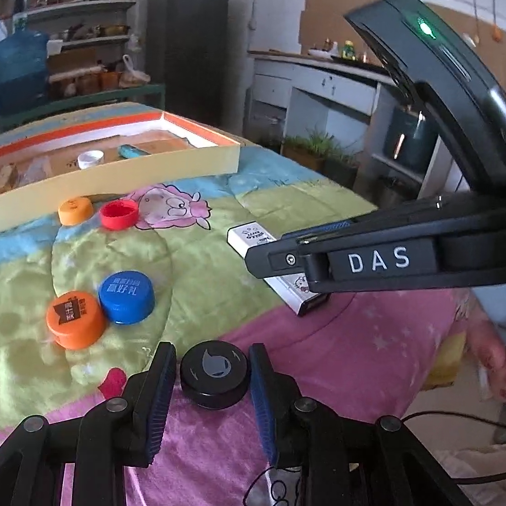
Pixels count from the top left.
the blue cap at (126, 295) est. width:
28 mm.
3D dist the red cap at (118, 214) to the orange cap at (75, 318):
110 mm.
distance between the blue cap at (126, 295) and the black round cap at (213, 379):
61 mm.
